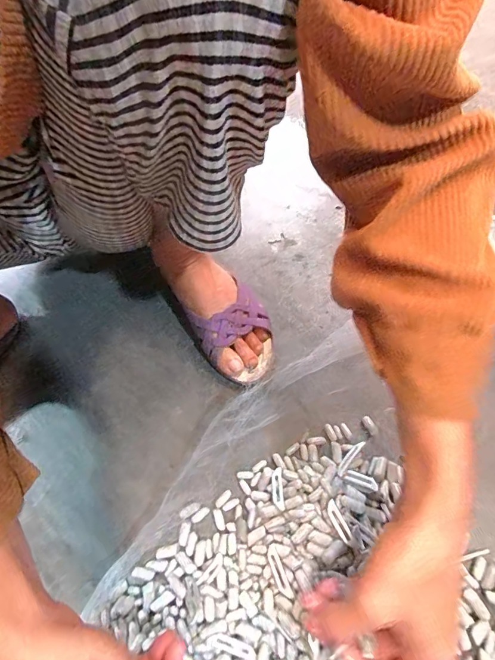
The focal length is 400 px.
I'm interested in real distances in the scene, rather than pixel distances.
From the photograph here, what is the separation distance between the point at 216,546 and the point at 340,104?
349 mm

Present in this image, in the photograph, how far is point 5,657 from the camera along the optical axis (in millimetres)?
214

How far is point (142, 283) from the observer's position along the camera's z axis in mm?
522

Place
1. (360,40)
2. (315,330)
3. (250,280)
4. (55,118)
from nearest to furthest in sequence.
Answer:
(360,40) < (55,118) < (315,330) < (250,280)

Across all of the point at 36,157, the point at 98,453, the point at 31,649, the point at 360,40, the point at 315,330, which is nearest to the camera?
the point at 360,40

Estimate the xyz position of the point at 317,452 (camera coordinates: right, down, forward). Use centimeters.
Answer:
(6.9, 12.0, 39.0)

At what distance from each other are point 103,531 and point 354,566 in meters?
0.230

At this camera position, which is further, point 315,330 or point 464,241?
point 315,330

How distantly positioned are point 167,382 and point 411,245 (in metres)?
0.312

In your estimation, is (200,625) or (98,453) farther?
(98,453)

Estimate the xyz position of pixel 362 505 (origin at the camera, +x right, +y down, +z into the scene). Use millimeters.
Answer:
(102, 155, 353)

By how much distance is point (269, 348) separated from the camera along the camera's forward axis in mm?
450

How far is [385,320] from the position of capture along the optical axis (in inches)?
9.62

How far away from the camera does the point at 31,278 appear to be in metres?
0.546

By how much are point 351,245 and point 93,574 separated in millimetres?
357

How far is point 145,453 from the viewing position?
41.4 cm

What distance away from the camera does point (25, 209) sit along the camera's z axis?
0.364 m

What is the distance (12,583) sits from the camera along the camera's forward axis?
9.03 inches

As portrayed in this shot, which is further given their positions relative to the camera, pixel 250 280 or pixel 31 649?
pixel 250 280

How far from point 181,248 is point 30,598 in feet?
1.098

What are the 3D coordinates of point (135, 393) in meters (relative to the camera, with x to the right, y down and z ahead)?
(-0.127, 0.072, 0.449)

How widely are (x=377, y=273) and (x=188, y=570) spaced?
292 mm

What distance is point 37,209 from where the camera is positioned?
1.214 feet
